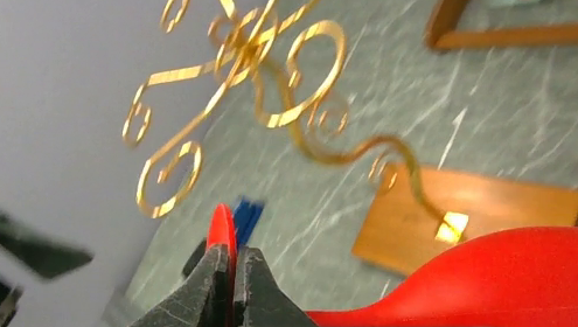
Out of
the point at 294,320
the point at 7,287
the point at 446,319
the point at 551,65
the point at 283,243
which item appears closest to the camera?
the point at 294,320

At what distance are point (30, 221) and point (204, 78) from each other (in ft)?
1.32

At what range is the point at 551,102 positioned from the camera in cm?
53.1

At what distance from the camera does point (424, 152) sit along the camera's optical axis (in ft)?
1.99

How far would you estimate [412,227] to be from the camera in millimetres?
544

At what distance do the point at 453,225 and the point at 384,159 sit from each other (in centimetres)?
15.1

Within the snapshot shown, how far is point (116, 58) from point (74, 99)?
10.0 cm

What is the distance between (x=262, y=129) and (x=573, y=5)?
46.3 centimetres

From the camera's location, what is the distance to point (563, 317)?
6.09 inches

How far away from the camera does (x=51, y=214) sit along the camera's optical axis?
2.672 ft

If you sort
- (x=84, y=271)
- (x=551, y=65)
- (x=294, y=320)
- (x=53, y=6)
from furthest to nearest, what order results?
1. (x=84, y=271)
2. (x=53, y=6)
3. (x=551, y=65)
4. (x=294, y=320)

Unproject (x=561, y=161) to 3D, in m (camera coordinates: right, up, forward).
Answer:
(0.257, 0.001, 0.495)

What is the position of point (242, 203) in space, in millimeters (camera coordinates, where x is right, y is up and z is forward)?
(-69, -59, 737)

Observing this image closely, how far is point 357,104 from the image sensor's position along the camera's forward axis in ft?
2.36

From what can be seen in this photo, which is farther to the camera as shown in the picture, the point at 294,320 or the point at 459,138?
the point at 459,138

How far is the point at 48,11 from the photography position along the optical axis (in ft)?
2.54

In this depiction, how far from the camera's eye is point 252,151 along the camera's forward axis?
0.83 meters

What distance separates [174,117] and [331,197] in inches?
15.79

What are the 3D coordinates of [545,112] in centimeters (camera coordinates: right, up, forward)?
(25.8, 5.1, 52.9)

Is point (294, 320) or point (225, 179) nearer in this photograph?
point (294, 320)

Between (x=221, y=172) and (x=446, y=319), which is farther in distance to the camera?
(x=221, y=172)

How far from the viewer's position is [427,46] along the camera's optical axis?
2.104 feet

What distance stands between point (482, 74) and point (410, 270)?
24.7cm
